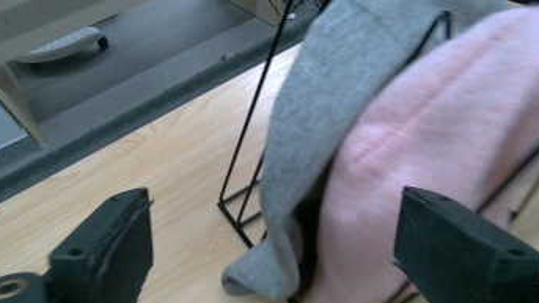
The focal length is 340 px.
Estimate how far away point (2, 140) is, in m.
1.21
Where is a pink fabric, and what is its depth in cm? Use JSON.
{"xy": [451, 126], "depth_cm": 12.6}
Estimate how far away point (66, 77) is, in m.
1.54
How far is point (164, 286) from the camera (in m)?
0.28
